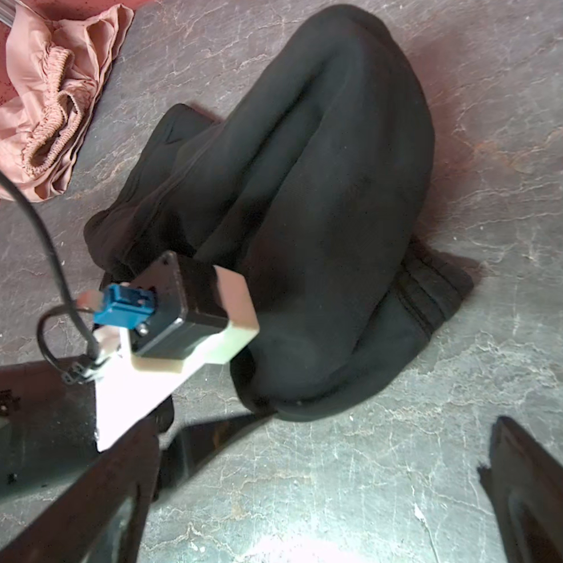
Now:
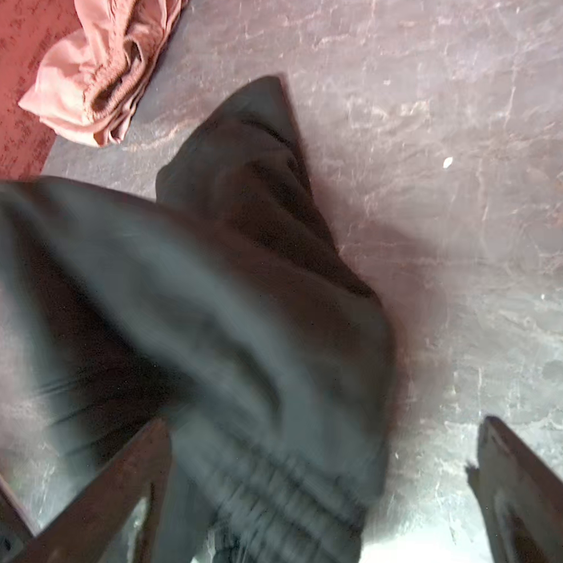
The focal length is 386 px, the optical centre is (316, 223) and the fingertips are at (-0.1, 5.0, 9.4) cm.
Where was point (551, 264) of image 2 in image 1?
[458, 209]
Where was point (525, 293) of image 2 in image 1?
[440, 239]
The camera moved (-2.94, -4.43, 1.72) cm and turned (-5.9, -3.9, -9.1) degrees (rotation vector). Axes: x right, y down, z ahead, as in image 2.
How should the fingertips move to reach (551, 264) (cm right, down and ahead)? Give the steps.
Same point in image 1: (458, 209)
Lens distortion: small
With the camera's turn undone = (458, 209) rotated by (5.9, 3.9, 9.1) degrees = (493, 194)
Disparity in y = 194 - 264 = -70 px
Pixels from centre = 194 - 223 = -29 px
Depth = (focal length * move down - pixels from centre * move ahead) / disparity = (386 * (-4.43) - (-29) * 1.72) / (-70) = (-1709.98 - (-49.88)) / (-70) = -1660.1 / (-70) = 23.7 cm
Right of the camera = (x - centre x) * depth / focal length = (551 - 316) * 23.7 / 386 = 14.4 cm
Down from the camera = (y - centre y) * depth / focal length = (264 - 223) * 23.7 / 386 = 2.5 cm
Offset = (right, down, depth) - fingertips = (14.4, 2.5, 23.7) - (-0.1, 5.0, 9.4) = (14.5, -2.5, 14.3) cm
Between the fingers? no
